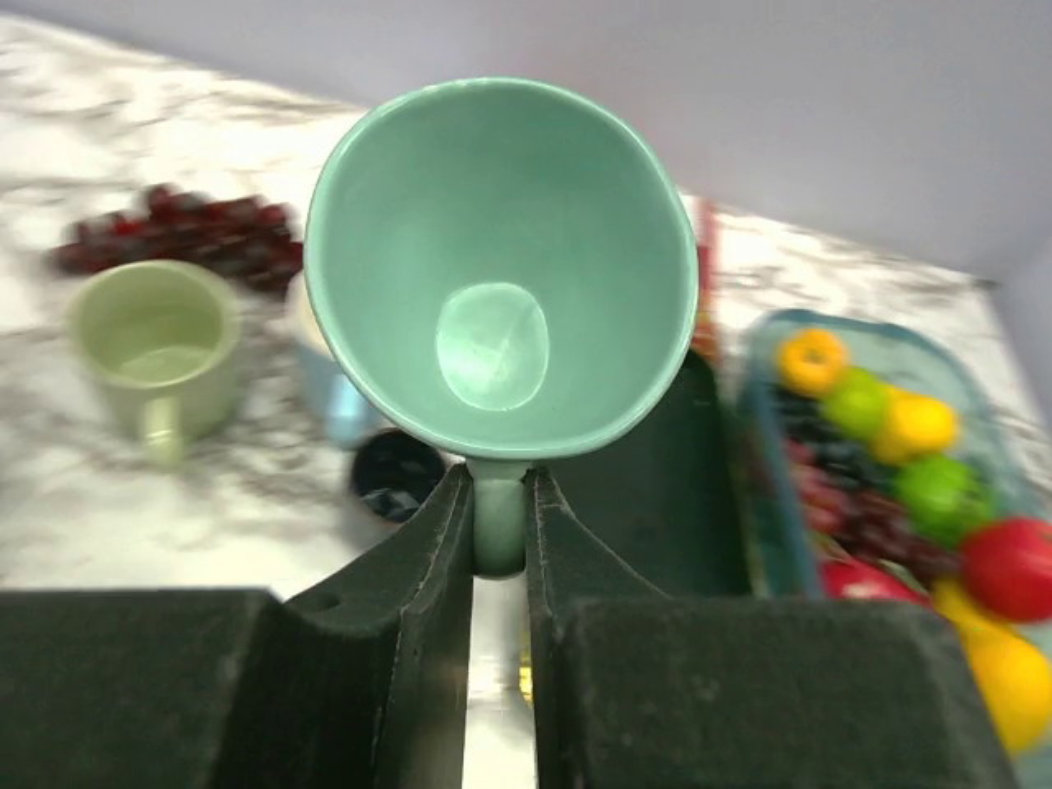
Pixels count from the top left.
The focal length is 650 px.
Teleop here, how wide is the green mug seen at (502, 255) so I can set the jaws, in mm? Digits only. 83
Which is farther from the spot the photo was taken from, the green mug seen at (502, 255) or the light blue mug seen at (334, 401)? light blue mug
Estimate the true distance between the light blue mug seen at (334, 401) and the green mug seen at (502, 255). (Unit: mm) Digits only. 250
